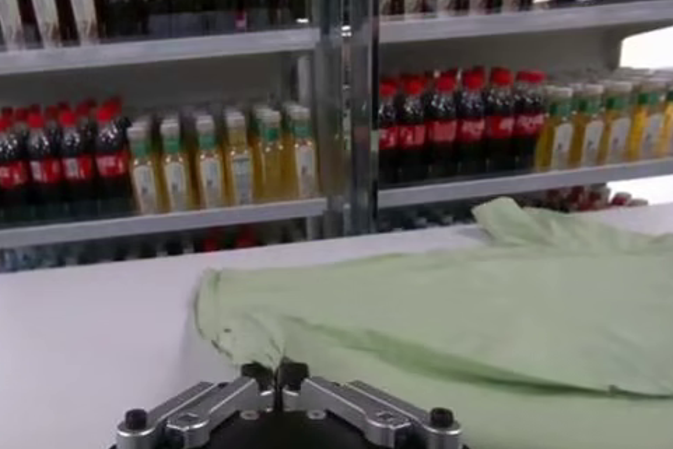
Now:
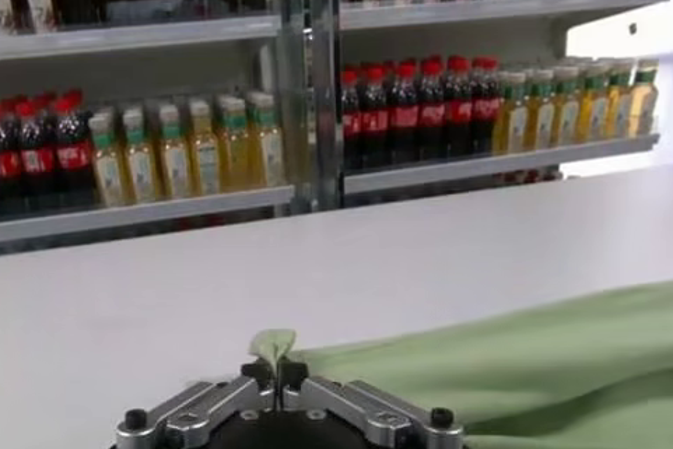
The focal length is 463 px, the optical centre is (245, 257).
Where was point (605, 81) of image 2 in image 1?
[661, 97]
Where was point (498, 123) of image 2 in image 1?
[542, 139]
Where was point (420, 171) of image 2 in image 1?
[457, 186]
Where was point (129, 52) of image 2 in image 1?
[168, 61]
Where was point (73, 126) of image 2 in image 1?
[112, 135]
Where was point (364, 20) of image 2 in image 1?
[404, 33]
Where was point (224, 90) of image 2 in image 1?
[260, 100]
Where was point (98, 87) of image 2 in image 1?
[138, 94]
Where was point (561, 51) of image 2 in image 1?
[615, 62]
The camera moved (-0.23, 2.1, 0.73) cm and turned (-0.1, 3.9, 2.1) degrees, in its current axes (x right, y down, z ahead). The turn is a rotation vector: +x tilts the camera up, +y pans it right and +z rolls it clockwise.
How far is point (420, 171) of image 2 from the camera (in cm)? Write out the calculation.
Same point in image 1: (457, 186)
Lens distortion: small
With the camera's turn undone = (457, 186) rotated by (0.1, -3.9, -2.1) degrees = (417, 180)
Parallax in y = 180 - 171 = 9 px, too small to triangulate
Estimated depth ≈ 109.0 cm
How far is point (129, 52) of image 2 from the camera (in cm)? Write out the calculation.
Same point in image 1: (168, 61)
Lens distortion: small
With the camera's turn undone = (168, 61) rotated by (0.1, -3.9, -2.1) degrees = (128, 61)
Parallax in y = 61 - 52 = 9 px, too small to triangulate
Estimated depth ≈ 122.1 cm
